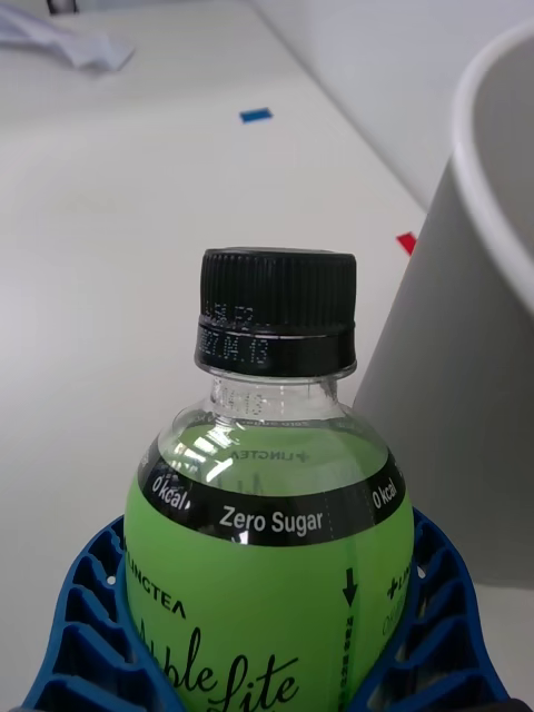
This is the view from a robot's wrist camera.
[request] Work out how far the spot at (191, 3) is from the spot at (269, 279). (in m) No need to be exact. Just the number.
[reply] 0.71
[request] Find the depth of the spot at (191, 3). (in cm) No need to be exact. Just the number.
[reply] 60
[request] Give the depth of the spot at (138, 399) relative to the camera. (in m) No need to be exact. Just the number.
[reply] 0.31
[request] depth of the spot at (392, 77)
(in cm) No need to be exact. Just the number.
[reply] 41
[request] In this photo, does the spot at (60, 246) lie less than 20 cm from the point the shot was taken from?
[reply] No
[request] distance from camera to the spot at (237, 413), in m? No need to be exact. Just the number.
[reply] 0.09
